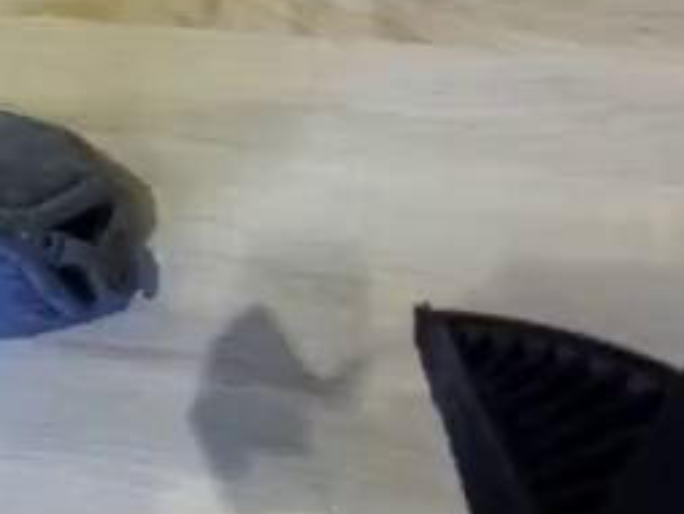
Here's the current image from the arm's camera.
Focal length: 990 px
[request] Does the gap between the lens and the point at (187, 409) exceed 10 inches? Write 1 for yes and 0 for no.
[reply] 1
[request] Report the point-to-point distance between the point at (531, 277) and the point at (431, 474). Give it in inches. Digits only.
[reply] 3.2
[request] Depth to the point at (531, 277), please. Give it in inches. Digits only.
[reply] 14.9
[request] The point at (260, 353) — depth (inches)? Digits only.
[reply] 15.1
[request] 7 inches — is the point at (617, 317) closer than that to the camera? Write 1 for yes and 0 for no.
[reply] 0
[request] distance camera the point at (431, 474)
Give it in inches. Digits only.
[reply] 14.8
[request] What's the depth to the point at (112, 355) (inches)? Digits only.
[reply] 15.2
